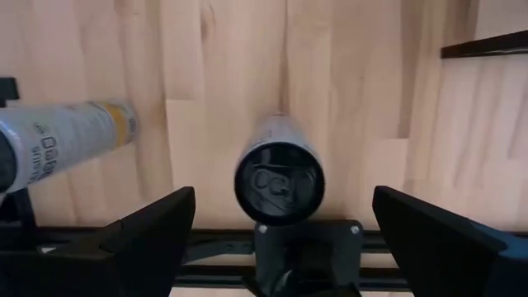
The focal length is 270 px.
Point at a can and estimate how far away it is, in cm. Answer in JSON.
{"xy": [279, 174], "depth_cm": 15.6}
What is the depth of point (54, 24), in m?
0.291
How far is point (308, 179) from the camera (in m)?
0.156
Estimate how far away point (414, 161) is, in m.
0.312
